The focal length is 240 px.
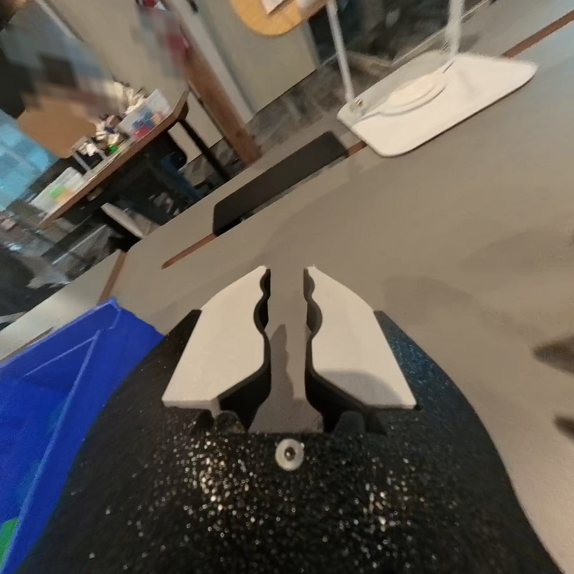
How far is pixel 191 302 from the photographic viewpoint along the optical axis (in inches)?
13.39

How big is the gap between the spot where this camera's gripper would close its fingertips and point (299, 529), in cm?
11.5

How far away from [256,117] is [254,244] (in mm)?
3635

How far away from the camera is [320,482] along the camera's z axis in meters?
0.05

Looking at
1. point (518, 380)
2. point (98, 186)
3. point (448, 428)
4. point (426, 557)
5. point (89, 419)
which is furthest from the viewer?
point (98, 186)

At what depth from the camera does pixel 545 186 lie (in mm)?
190

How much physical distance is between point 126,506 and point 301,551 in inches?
1.23

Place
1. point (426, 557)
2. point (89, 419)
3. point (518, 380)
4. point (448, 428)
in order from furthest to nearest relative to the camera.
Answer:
1. point (89, 419)
2. point (518, 380)
3. point (448, 428)
4. point (426, 557)

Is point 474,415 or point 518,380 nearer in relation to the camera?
point 474,415

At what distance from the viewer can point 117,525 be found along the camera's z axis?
4.1cm

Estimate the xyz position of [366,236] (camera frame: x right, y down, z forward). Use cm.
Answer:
(8.3, -5.3, 25.1)

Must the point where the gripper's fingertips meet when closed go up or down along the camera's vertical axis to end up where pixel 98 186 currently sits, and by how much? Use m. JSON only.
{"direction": "up", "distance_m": 0.662}

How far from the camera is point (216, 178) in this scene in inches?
106.37

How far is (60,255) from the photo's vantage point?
4050 millimetres

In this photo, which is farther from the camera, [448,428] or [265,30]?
[265,30]

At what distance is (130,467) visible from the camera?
1.99 inches

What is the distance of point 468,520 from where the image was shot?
41 mm

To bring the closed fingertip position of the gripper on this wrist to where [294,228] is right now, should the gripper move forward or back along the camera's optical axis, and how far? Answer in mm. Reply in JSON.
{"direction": "forward", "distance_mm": 174}

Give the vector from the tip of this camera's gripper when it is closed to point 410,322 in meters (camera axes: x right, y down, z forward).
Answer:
(0.095, 0.036, 0.040)

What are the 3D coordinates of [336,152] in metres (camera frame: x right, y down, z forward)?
(0.076, -0.206, 0.367)

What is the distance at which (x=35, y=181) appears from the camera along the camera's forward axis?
359.4cm

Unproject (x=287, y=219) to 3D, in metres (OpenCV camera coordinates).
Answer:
(0.001, -0.094, 0.336)

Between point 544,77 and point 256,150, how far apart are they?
94.50 inches

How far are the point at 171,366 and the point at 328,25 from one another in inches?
172.78

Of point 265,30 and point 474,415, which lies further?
point 265,30

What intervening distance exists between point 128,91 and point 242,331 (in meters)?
2.57

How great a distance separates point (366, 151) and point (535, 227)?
0.22 metres
